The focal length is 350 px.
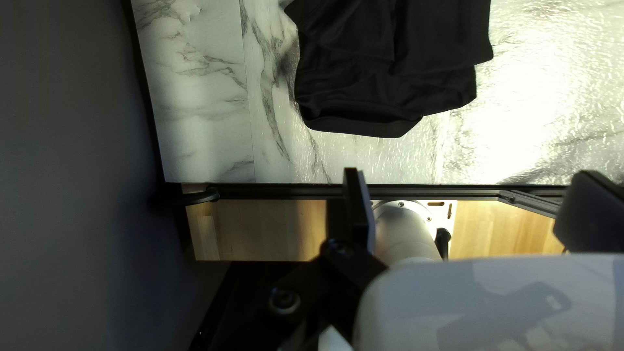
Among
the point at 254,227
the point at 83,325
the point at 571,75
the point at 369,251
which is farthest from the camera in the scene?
the point at 254,227

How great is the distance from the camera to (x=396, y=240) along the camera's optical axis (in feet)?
1.60

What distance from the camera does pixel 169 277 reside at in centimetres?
66.6

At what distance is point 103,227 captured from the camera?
483 millimetres

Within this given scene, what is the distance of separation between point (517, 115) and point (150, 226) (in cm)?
61.5

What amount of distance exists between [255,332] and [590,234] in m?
0.12

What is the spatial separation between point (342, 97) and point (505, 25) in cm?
24.2

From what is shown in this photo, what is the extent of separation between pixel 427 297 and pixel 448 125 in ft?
1.70

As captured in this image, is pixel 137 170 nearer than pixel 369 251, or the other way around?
pixel 369 251

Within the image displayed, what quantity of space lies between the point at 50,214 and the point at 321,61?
38.0cm

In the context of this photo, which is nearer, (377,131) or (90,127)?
(90,127)

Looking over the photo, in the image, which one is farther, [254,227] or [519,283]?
[254,227]

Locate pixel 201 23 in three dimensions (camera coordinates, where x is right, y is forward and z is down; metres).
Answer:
(-0.162, 0.506, -0.232)

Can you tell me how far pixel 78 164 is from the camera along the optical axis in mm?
438

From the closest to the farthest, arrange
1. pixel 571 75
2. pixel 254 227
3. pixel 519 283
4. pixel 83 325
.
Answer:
pixel 519 283
pixel 83 325
pixel 571 75
pixel 254 227

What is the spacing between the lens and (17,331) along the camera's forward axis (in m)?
0.36

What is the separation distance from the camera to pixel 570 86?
0.51 meters

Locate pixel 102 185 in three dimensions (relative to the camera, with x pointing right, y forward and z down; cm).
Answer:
(-28.9, 48.0, 0.2)

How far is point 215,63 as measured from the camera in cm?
52.7

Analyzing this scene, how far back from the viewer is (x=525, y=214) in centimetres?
59.3

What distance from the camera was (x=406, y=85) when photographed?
506mm

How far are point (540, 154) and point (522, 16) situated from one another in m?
0.21

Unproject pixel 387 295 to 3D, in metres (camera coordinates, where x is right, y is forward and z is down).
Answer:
(0.015, 0.071, 0.022)
